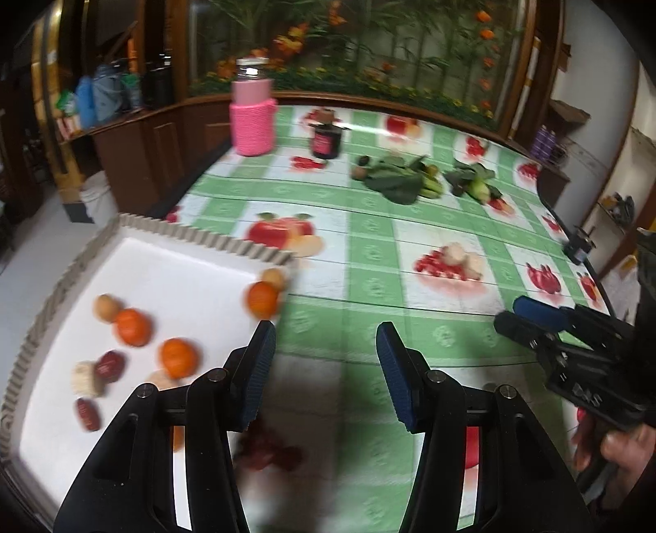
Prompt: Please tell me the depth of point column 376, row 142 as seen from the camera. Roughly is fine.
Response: ~51 cm

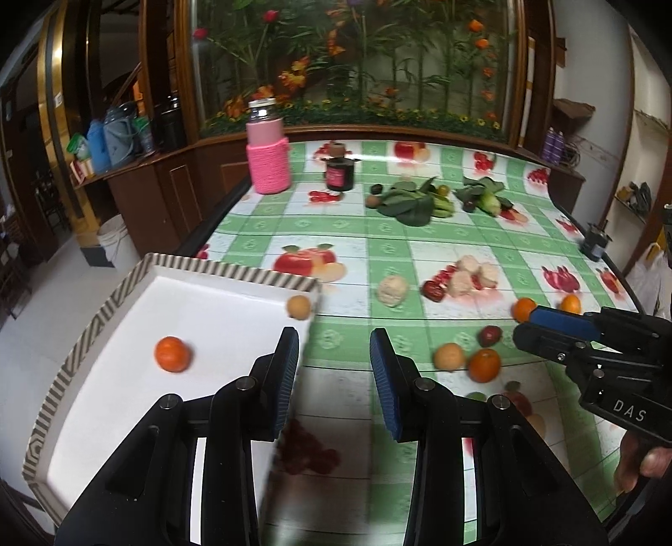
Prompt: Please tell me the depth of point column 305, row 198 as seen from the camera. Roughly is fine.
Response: ~46 cm

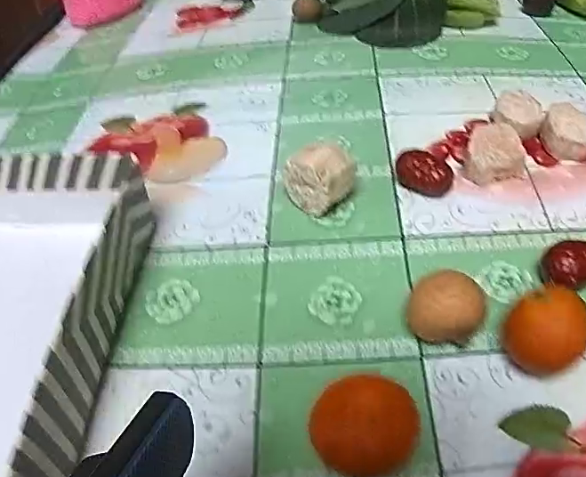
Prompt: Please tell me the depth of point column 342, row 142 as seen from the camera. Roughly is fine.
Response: ~28 cm

